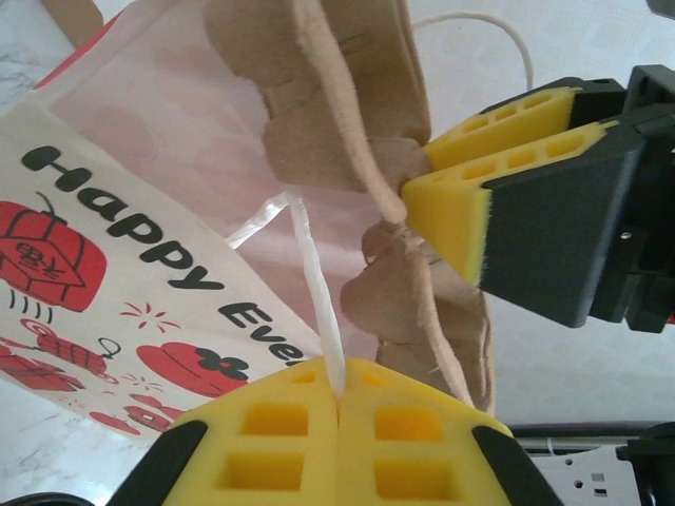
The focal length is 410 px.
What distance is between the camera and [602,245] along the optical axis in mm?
113

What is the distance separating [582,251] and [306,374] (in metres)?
0.086

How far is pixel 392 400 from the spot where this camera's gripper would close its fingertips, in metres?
0.026

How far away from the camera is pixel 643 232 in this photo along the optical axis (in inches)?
4.49

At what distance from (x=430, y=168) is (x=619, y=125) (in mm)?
68

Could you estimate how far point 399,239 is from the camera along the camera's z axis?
0.491 feet

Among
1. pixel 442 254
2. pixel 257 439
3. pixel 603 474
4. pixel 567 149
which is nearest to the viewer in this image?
pixel 257 439

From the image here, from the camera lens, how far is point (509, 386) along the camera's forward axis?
711 millimetres

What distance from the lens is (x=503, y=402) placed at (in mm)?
732

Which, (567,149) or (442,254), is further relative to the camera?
(442,254)

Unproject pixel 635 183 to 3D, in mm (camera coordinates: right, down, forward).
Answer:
(80, -18, 110)

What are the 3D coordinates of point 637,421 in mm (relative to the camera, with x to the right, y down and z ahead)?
(480, 271, 651)

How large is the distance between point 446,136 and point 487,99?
0.396m

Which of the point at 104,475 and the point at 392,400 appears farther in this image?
the point at 104,475

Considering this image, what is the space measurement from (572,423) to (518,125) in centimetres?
72.5

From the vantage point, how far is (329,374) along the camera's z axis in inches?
3.15

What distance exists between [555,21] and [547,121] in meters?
0.397

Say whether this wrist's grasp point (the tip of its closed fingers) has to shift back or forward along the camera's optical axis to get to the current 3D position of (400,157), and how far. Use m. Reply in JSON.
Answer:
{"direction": "forward", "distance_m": 0.054}

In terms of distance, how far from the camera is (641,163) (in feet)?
0.349

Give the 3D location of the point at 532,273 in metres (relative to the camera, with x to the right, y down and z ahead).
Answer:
(0.059, 0.007, 0.124)

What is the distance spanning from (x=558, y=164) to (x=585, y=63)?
0.449m

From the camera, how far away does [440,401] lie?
71mm

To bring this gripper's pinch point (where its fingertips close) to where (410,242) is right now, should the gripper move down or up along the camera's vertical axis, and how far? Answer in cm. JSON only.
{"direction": "up", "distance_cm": 3.3}

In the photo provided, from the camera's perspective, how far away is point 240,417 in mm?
66

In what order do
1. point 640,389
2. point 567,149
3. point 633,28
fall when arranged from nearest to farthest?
point 567,149 < point 633,28 < point 640,389

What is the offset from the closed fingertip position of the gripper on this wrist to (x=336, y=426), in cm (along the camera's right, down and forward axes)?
(-0.1, -0.3, -3.2)
